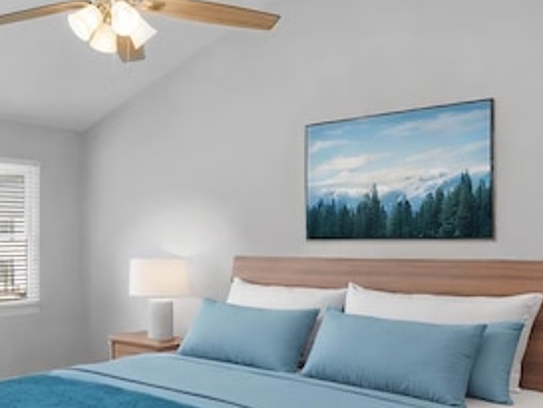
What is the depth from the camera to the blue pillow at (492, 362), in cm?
297.9
